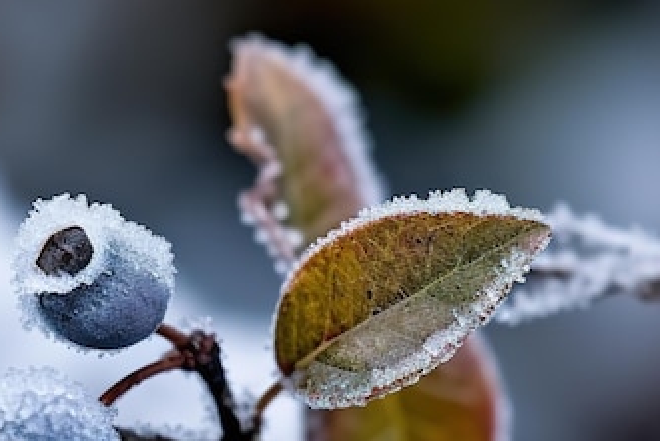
The distance from the camera to point (599, 278) is 146 mm.
The distance from the camera to the yellow-green leaf near (397, 292) is 117 mm.
The distance from the camera to point (379, 338) is 118 mm.
The distance from the camera to point (375, 298) is 118 mm.
The distance from the camera to point (645, 280) is 145 mm.
Taking depth into account, point (379, 338) and the yellow-green leaf near (397, 292) are 3 mm apart.
The actual distance between point (645, 280) and point (375, 298) is close to 36 mm.
